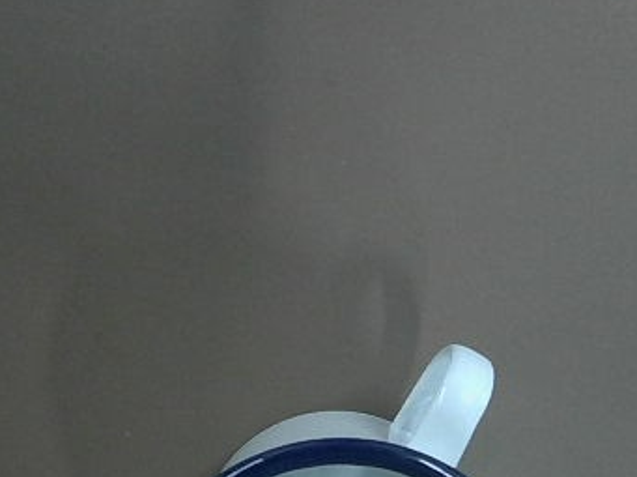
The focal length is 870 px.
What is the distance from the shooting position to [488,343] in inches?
12.24

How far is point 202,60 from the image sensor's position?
1.039 feet

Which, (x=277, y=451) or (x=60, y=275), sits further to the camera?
(x=60, y=275)

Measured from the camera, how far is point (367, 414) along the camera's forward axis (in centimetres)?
30.7

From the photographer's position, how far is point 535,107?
31.5 cm

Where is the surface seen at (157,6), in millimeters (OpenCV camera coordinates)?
(-57, -82, 318)

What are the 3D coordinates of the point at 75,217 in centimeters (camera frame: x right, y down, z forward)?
(-8.7, -0.7, 31.3)

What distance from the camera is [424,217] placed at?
31.3 centimetres

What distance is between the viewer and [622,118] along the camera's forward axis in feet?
1.032

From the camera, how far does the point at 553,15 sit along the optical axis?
31.6 cm

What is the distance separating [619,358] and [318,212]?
122 mm

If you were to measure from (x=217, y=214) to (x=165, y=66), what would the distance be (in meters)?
0.056

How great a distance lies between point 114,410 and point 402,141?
141 millimetres

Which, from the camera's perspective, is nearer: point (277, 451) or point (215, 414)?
point (277, 451)

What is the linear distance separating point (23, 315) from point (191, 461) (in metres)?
0.079

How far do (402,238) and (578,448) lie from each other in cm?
10.0

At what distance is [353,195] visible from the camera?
0.314m

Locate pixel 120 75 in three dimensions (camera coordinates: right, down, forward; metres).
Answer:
(-0.070, -0.057, 0.316)

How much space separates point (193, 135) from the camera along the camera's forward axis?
0.315 m

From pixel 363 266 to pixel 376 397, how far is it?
0.156ft
